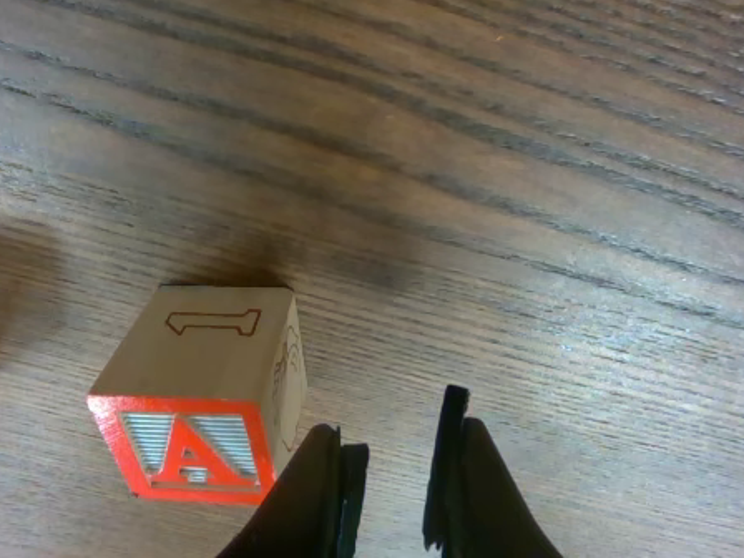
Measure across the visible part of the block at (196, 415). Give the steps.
Physical span ~ 4.0 cm
Edge pixels: (195, 501), (199, 288)
Span in pixels = sqrt((199 - 195)**2 + (501 - 288)**2) = 213 px
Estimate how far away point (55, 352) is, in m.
0.13
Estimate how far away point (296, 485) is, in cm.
6.7
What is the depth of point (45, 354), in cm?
12.8
